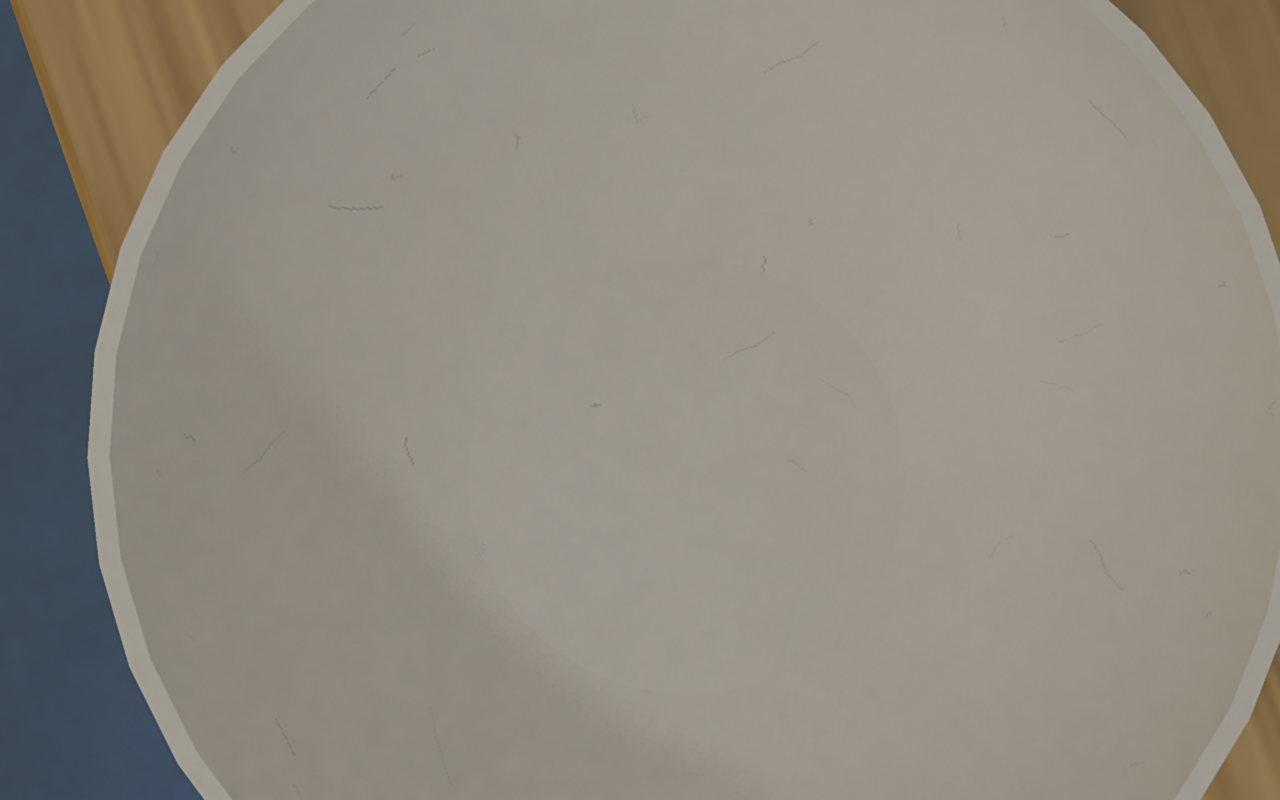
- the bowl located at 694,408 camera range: 50 cm
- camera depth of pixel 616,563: 50 cm
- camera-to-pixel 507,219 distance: 50 cm
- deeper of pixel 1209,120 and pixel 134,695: Pixel 134,695
